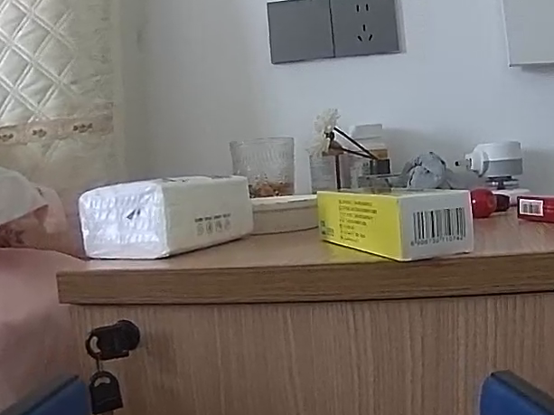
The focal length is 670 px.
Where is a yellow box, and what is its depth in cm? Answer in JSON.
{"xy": [398, 221], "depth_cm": 39.4}
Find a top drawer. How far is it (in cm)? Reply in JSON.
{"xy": [366, 384], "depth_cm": 43.2}
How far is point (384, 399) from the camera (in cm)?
42.9
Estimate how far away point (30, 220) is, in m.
0.777
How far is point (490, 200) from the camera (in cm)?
62.2
